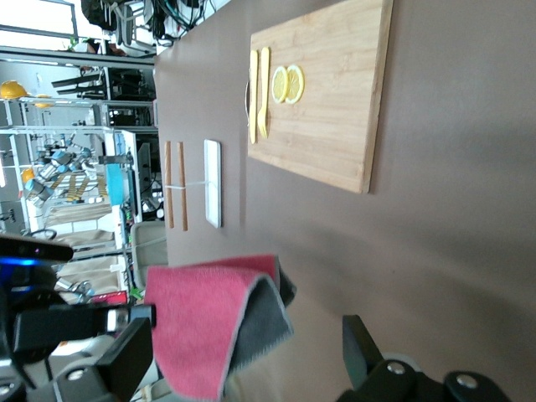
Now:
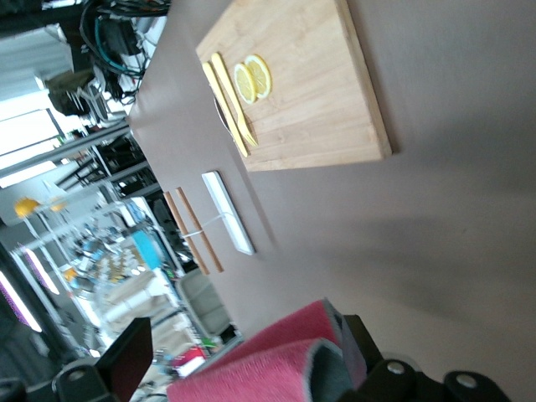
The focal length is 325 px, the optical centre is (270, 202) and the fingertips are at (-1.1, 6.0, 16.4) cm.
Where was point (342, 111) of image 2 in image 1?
[346, 144]
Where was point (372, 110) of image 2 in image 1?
[367, 153]
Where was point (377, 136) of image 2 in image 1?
[363, 174]
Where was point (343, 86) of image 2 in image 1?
[354, 126]
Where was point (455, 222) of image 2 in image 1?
[390, 261]
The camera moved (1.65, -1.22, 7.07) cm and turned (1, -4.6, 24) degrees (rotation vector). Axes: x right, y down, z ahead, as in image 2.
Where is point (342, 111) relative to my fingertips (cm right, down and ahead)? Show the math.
Match in image 1: (346, 144)
Lens distortion: small
With the camera's turn undone = (346, 144) rotated by (-1, 4.6, -24) degrees = (343, 117)
Parallax in y = 117 - 111 = 6 px, too small to triangulate
Depth: about 35.8 cm
Right of the camera: about 8.1 cm
Down from the camera: about -10.0 cm
From the fingertips = (right, down, depth) - fingertips = (8.1, -10.0, 35.8) - (-1.1, 6.0, 16.4) = (9.2, -16.0, 19.4) cm
Would closing now pinch that exact spot? no
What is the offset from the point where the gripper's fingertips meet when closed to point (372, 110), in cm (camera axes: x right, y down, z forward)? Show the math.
Match in image 1: (367, 153)
Lens distortion: small
With the camera's turn undone = (367, 153) rotated by (-1, 4.6, -24) degrees = (367, 116)
Parallax in y = 116 - 110 = 6 px, too small to triangulate
Depth: about 33.2 cm
Right of the camera = (x - centre x) * depth / focal length = (372 - 270) * 33.2 / 325 = 10.4 cm
Down from the camera = (y - centre y) * depth / focal length = (110 - 202) * 33.2 / 325 = -9.4 cm
From the fingertips = (right, down, depth) - fingertips = (10.4, -9.4, 33.2) - (-1.1, 6.0, 16.4) = (11.5, -15.4, 16.8) cm
Would closing now pinch that exact spot? no
